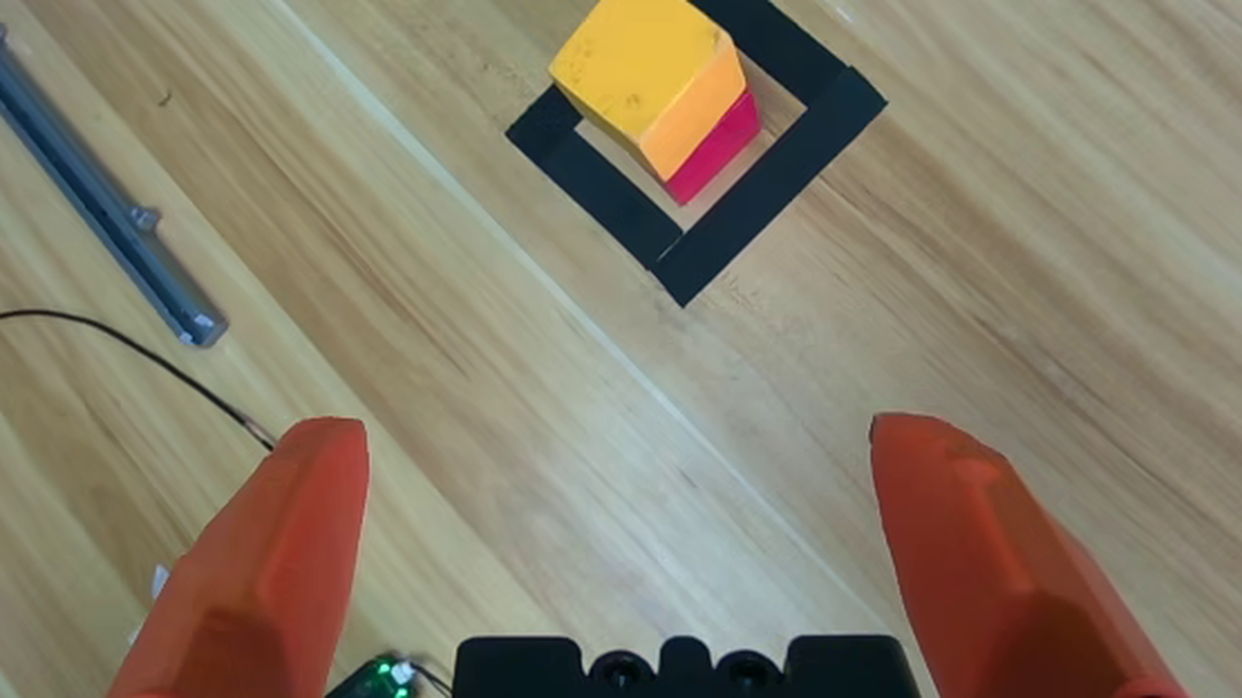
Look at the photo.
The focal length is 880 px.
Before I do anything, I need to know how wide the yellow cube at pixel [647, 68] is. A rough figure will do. About 5 centimetres
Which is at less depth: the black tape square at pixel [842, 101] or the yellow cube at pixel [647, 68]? The yellow cube
